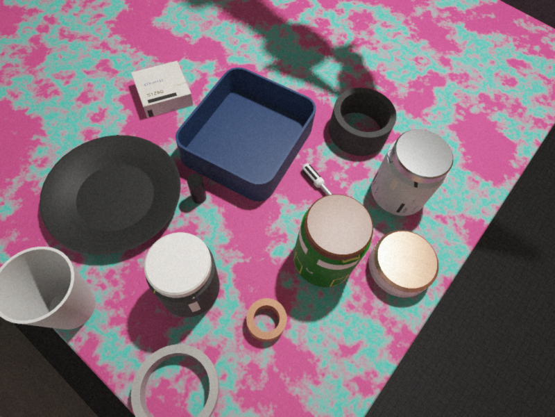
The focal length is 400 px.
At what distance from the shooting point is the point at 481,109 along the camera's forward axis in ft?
2.259

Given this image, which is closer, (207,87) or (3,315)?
(3,315)

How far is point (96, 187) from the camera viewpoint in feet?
1.887

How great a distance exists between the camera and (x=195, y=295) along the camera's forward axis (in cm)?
43.4

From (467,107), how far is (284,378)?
0.532 meters

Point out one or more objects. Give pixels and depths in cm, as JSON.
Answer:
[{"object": "tray", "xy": [246, 133], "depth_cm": 63.4}, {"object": "box", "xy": [162, 89], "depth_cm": 63.2}, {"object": "cup", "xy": [44, 290], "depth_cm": 48.4}]

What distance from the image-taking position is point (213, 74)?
68.8cm

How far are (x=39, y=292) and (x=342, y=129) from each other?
0.452 metres

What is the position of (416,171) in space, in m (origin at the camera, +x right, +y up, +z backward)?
(0.171, 0.046, -0.497)

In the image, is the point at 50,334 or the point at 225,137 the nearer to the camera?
the point at 225,137

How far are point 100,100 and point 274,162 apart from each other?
301 mm

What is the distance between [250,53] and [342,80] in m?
0.170

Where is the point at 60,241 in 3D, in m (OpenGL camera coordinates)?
(-0.280, -0.042, -0.519)

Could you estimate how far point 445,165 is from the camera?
0.504 metres

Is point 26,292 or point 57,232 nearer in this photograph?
point 26,292

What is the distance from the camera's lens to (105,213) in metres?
0.558

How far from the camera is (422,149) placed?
51.3 centimetres

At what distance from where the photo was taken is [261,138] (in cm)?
63.1
